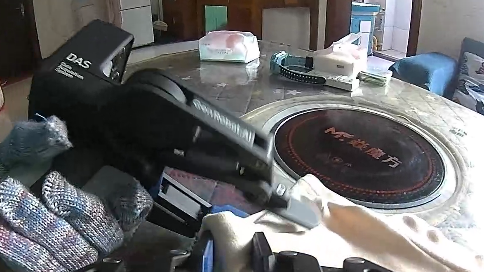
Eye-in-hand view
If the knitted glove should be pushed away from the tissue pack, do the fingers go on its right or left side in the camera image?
right

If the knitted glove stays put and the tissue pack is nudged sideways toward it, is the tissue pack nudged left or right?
left

